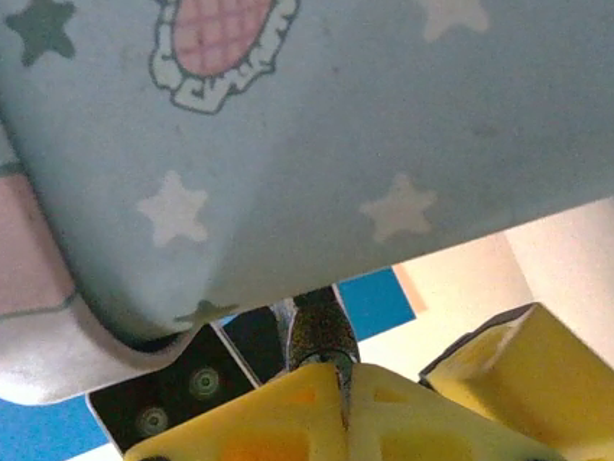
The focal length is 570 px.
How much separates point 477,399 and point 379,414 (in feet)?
0.12

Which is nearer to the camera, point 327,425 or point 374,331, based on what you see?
point 327,425

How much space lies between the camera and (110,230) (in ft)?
0.21

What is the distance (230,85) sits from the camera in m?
0.06

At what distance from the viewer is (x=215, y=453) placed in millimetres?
70

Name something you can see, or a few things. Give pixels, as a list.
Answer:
- key (320, 346)

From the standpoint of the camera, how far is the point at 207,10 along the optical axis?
54mm

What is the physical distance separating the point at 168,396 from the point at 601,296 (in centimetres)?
15.6

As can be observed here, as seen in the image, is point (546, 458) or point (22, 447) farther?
point (22, 447)

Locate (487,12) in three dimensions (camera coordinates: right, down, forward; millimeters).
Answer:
(17, -20, 51)

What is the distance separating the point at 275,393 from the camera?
0.269ft

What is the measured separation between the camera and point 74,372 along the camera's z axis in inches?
2.73

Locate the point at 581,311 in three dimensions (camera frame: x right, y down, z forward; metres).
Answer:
(0.136, 0.040, 0.277)

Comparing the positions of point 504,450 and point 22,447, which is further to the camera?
point 22,447

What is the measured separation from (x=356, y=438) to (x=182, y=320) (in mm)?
25

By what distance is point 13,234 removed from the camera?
62 millimetres

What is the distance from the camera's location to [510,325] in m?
0.12

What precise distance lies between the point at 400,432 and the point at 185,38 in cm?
5.4
